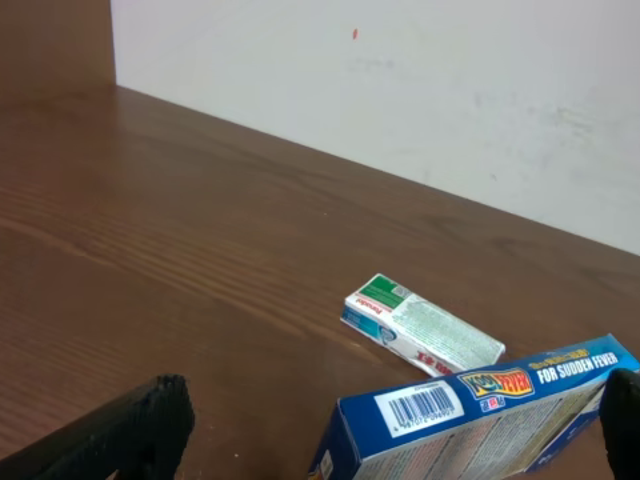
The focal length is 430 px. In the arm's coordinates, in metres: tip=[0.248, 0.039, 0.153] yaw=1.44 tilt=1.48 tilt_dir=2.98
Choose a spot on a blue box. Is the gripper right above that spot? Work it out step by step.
Blue box: pixel (491, 414)
Going straight down, the gripper lands: below the picture
Offset right in the picture ≈ 0.064 m
Offset up in the picture ≈ 0.052 m
Picture right, in the arm's axes = (cos(yaw), sin(yaw)) = (cos(1.44), sin(1.44)) = (0.130, 0.991)
Picture up, in the arm's axes = (-sin(yaw), cos(yaw)) = (-0.991, 0.130)
Move = offset right · picture right + offset up · picture up = 0.064 · (0.130, 0.991) + 0.052 · (-0.991, 0.130) = (-0.043, 0.070) m
New position = tip + move = (0.248, 0.039) + (-0.043, 0.070) = (0.205, 0.109) m
Length of the move = √((-0.043)² + 0.070²) = 0.082 m
Lined up (within 0.02 m)? 0.082 ≥ 0.02, so no
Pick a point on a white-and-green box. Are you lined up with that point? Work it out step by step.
White-and-green box: pixel (422, 327)
Going straight down, the gripper lands: below the picture
Offset right in the picture ≈ 0.066 m
Offset up in the picture ≈ 0.180 m
Picture right, in the arm's axes = (cos(yaw), sin(yaw)) = (cos(1.44), sin(1.44)) = (0.130, 0.991)
Picture up, in the arm's axes = (-sin(yaw), cos(yaw)) = (-0.991, 0.130)
Move = offset right · picture right + offset up · picture up = 0.066 · (0.130, 0.991) + 0.180 · (-0.991, 0.130) = (-0.170, 0.089) m
New position = tip + move = (0.248, 0.039) + (-0.170, 0.089) = (0.078, 0.128) m
Length of the move = √((-0.170)² + 0.089²) = 0.192 m
Lined up (within 0.02 m)? 0.192 ≥ 0.02, so no
